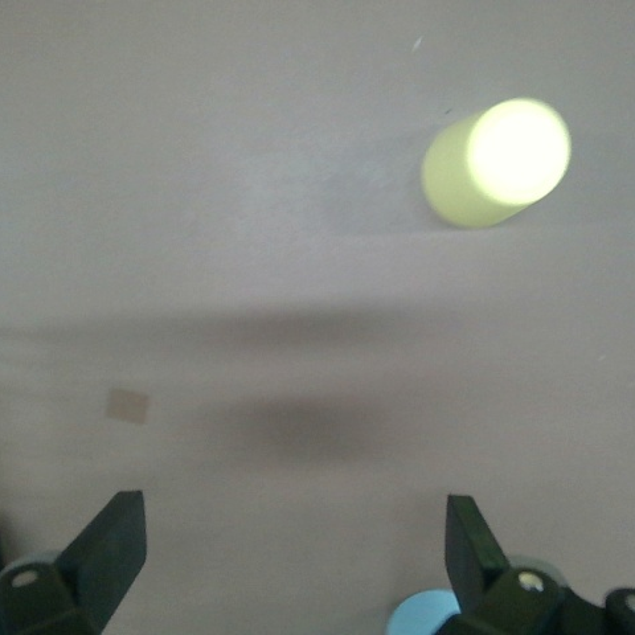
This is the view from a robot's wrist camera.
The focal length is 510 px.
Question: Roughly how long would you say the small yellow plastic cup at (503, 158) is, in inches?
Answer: 4.0

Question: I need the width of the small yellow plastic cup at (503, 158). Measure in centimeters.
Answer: 5.8

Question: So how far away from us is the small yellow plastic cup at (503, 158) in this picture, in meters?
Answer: 0.278

